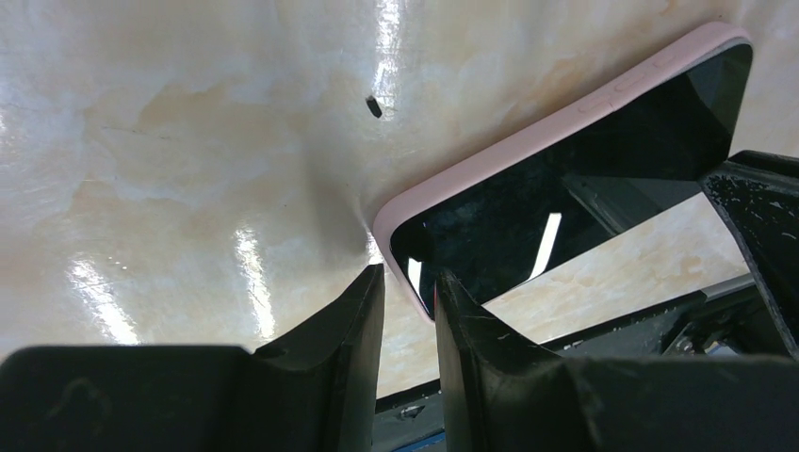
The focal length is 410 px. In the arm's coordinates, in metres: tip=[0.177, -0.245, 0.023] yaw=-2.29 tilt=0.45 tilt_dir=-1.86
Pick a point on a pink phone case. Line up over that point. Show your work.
Pink phone case: at (692, 49)
Going straight down, the gripper lands at: (404, 276)
Gap right in the picture ~ 0.107 m
Gap up in the picture ~ 0.069 m
Picture right, in the arm's axes = (cos(yaw), sin(yaw)) = (cos(-2.29), sin(-2.29)) = (-0.659, -0.752)
Picture up, in the arm's axes = (-sin(yaw), cos(yaw)) = (0.752, -0.659)
Move = gap right * picture right + gap up * picture up = 0.107 * (-0.659, -0.752) + 0.069 * (0.752, -0.659) = (-0.019, -0.126) m
Goal = tip + move = (0.177, -0.245) + (-0.019, -0.126) = (0.158, -0.371) m
Length of the move = sqrt((-0.019)**2 + (-0.126)**2) = 0.127 m
Already lined up (within 0.02 m)? 0.127 >= 0.02, so no
